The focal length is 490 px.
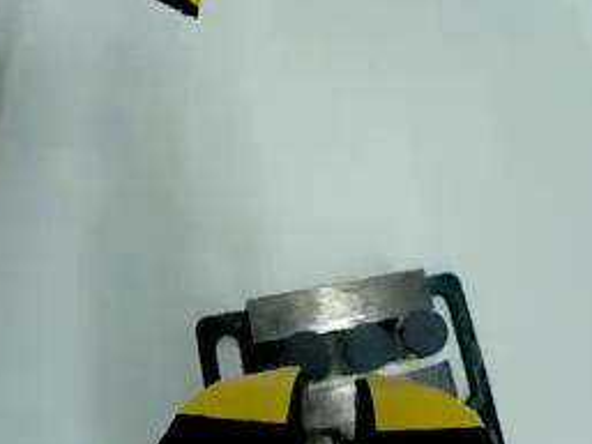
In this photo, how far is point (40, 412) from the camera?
22.0 cm

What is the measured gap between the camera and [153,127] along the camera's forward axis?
0.934 feet

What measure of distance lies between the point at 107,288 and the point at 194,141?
0.100 metres

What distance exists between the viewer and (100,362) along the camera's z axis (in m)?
0.233

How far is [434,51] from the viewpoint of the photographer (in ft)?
1.021

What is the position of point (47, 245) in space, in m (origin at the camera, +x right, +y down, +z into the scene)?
(-0.142, 0.018, 0.255)

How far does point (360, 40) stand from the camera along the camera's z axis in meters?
0.313

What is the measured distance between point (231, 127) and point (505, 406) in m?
0.221

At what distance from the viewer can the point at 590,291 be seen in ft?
0.821

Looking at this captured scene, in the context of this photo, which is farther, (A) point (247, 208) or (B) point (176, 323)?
(A) point (247, 208)

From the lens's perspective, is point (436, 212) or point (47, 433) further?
point (436, 212)

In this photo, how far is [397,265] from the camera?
0.257 meters

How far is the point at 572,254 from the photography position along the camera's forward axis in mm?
259

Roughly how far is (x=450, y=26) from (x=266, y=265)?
0.217 m

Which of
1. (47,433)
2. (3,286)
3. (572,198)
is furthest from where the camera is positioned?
(572,198)

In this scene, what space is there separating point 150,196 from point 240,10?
152 millimetres

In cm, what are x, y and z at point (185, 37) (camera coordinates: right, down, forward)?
(-7.7, -12.4, 31.2)

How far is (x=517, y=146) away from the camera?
0.285m

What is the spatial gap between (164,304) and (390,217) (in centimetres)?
13.0

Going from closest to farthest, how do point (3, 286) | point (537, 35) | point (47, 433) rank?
point (47, 433) → point (3, 286) → point (537, 35)

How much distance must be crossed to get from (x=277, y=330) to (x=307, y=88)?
161 millimetres

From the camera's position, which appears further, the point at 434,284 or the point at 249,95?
the point at 249,95

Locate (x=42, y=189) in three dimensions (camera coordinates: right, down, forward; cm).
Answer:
(-15.2, -1.4, 26.7)
